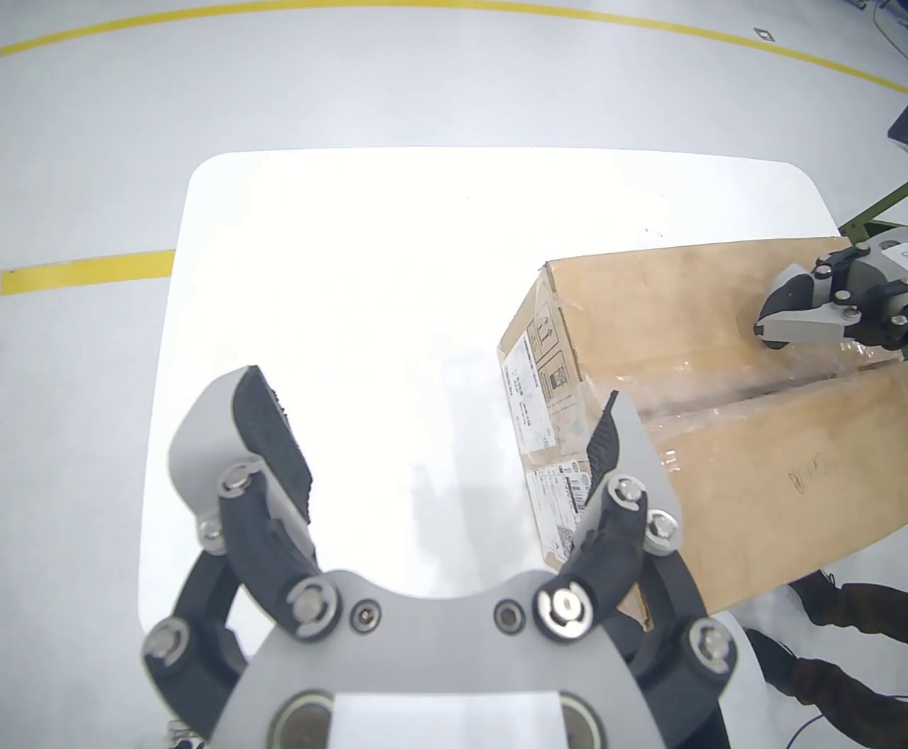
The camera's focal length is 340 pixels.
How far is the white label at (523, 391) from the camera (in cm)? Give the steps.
True size ≈ 10.0 cm
Edges: (512, 347), (539, 449)
Size in the image = √((539 − 512)² + (449 − 347)²) = 106 px
Distance = focal length × true size / size in the image = 340 × 10.0 / 106 = 32.1 cm
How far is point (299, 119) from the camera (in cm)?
125.0
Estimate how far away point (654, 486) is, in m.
0.090
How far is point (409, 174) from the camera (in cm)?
46.1
